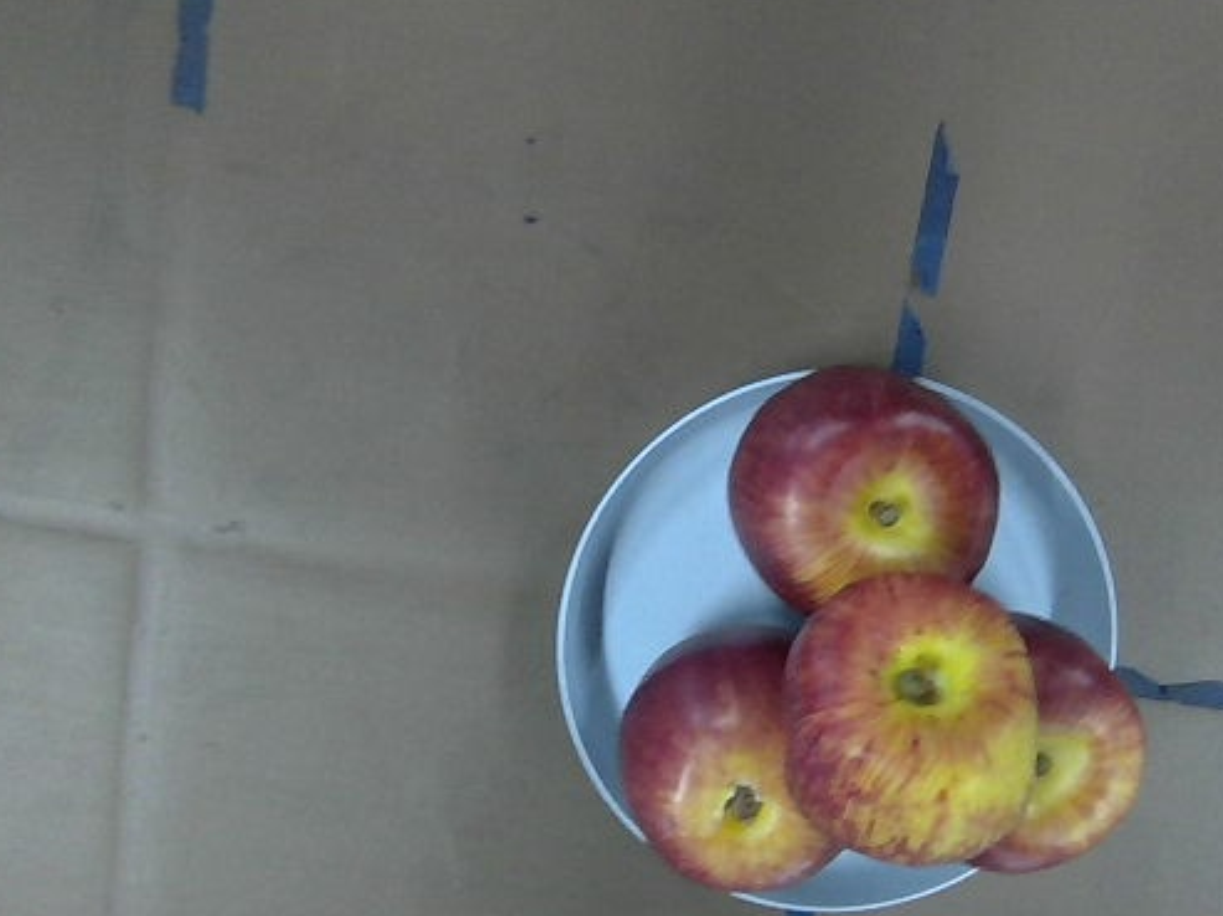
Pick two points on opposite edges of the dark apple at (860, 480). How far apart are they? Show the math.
True size ≈ 7.4 cm
Opposite edges: (731, 505), (990, 456)
Size in pixels = √((990 − 731)² + (505 − 456)²) = 264 px
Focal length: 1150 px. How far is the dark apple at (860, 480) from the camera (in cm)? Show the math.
Depth = focal length × true size / size in pixels = 1150 × 7.4 / 264 = 32.2 cm
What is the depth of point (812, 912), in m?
0.41
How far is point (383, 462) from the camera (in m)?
0.38
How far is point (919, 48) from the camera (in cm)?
36.0
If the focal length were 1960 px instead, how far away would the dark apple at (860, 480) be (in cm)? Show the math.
Depth = focal length × true size / size in pixels = 1960 × 7.4 / 264 = 54.9 cm
